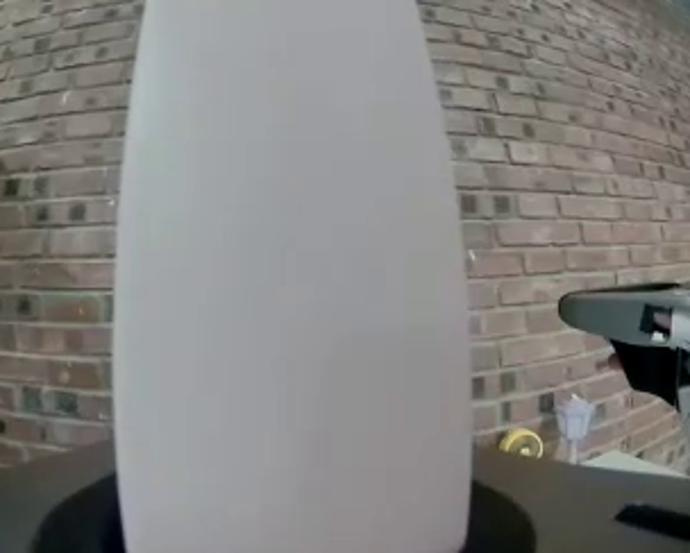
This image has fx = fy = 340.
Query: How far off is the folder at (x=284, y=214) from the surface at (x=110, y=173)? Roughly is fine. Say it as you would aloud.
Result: sixty-four centimetres
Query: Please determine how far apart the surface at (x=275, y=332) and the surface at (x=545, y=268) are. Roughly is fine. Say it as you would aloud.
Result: seventy-seven centimetres
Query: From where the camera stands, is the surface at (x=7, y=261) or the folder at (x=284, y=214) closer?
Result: the folder at (x=284, y=214)
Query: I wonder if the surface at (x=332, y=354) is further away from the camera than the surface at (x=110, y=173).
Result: nope
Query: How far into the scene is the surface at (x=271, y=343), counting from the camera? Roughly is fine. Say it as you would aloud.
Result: six centimetres
